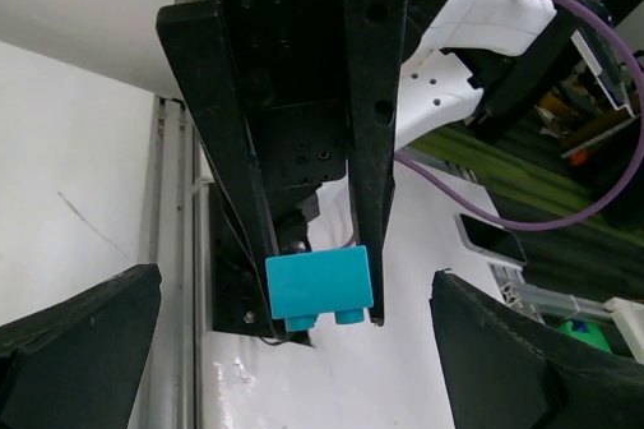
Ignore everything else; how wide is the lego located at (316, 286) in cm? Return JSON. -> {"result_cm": 1.9}
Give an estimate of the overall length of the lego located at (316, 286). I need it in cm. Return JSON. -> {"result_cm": 3.2}
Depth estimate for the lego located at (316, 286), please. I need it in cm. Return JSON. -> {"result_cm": 15.6}
